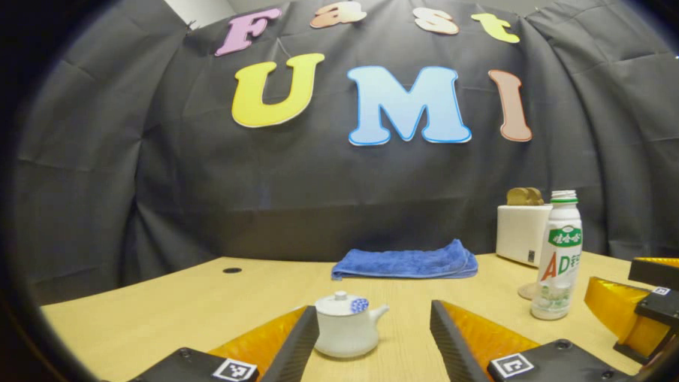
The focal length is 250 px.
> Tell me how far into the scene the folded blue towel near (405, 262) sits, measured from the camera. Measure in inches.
21.5 inches
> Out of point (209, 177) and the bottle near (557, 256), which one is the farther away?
Point (209, 177)
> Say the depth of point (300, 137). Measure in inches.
28.4 inches
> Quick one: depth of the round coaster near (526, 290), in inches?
12.2 inches
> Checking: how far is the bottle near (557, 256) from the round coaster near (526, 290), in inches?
6.7 inches
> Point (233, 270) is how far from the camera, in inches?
24.8 inches
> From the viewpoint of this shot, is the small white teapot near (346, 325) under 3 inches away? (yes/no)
No
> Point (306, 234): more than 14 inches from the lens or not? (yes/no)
Yes
